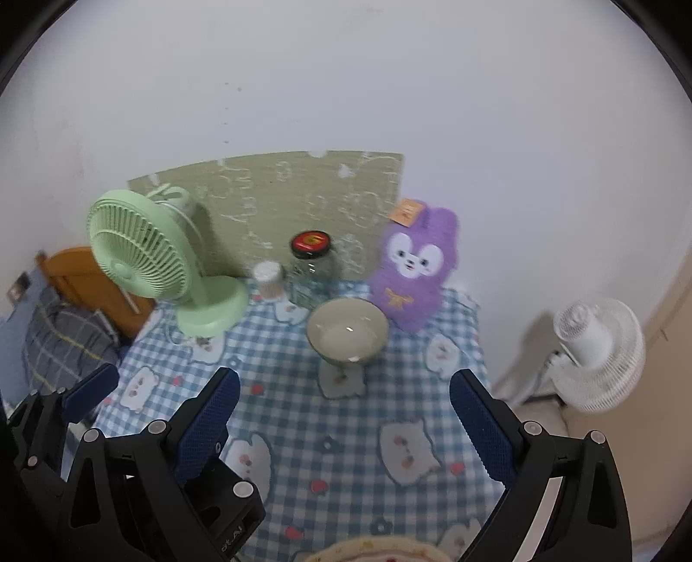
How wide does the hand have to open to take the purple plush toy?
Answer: 11.5 centimetres
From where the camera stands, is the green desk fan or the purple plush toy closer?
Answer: the green desk fan
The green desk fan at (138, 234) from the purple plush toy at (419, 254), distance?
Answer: 41.0 centimetres
